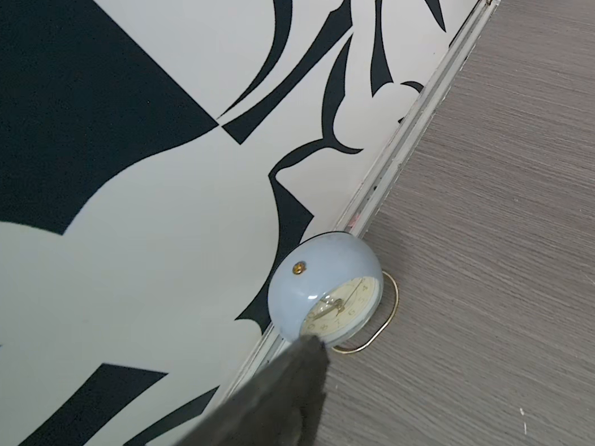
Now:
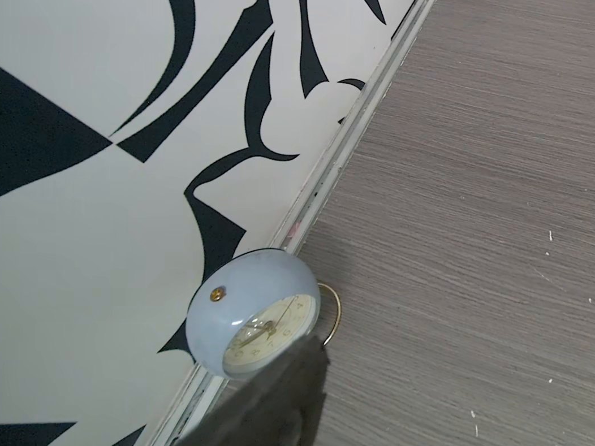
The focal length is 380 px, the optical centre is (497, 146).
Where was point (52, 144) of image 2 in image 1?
[174, 122]
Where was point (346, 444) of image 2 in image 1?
[400, 425]
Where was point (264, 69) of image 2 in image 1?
[341, 68]
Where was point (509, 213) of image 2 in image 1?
[562, 219]
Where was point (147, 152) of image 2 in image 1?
[244, 136]
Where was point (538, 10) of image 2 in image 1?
[594, 23]
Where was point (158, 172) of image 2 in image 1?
[250, 154]
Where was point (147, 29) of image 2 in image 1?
[250, 27]
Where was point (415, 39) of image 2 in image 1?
[474, 47]
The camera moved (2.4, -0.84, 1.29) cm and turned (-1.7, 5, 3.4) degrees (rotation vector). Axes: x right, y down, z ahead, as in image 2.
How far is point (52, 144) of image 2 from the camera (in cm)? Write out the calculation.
Match in image 1: (174, 122)
Lens distortion: small
Corrected for the turn = (174, 122) rotated by (1.7, -5, -3.4) degrees = (110, 130)
Parallax in x = 110 - 52 = 58 px
Pixels from centre = 110 - 497 = -387 px
Depth = (focal length · move right - pixels from centre · move ahead) / parallax = (380 · 2.4 - (-387) · 1.29) / 58 = (912 - (-499.23)) / 58 = 1411.23 / 58 = 24.3 cm
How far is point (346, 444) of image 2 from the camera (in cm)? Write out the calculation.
Match in image 1: (400, 425)
Lens distortion: small, but non-square pixels can throw off triangulation
Depth by eye ≈ 29.9 cm
